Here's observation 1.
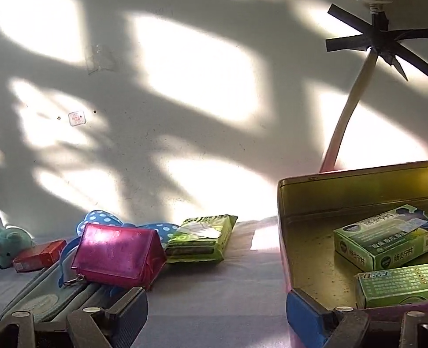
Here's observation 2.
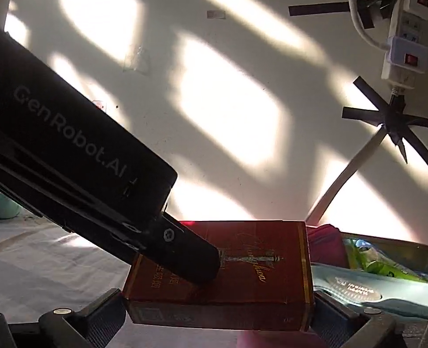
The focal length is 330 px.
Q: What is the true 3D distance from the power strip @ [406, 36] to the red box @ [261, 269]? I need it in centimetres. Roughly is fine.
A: 46 centimetres
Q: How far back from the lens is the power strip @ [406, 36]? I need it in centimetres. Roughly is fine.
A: 40 centimetres
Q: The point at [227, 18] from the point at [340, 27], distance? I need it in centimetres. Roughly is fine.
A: 18 centimetres
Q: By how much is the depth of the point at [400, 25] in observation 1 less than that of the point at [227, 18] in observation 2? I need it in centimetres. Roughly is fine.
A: 11 centimetres
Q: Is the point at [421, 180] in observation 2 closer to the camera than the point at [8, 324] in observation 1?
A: no
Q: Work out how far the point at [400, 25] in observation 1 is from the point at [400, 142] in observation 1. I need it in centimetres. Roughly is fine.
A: 18 centimetres
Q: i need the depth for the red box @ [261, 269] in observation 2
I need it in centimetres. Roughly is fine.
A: 13 centimetres
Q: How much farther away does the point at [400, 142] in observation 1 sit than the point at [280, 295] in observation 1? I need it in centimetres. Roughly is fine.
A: 15 centimetres
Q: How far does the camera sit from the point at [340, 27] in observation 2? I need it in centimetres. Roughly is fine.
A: 46 centimetres
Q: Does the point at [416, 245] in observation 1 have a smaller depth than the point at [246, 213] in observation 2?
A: yes
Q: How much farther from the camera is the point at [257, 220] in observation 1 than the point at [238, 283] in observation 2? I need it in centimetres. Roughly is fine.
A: 38 centimetres
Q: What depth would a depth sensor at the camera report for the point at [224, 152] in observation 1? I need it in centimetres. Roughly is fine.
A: 50 centimetres
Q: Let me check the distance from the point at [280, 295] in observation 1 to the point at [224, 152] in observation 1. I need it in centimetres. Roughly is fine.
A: 26 centimetres
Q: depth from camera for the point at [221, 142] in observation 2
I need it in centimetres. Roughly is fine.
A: 53 centimetres
